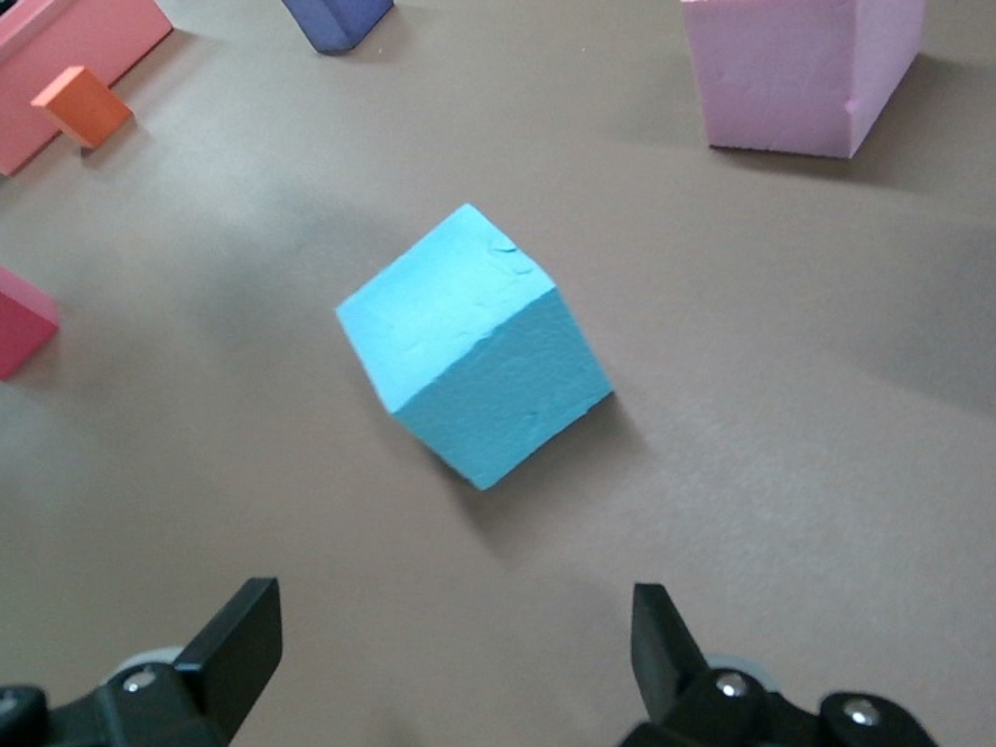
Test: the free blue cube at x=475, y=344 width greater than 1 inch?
Yes

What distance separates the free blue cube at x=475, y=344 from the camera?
Roughly 7 inches from the viewpoint.

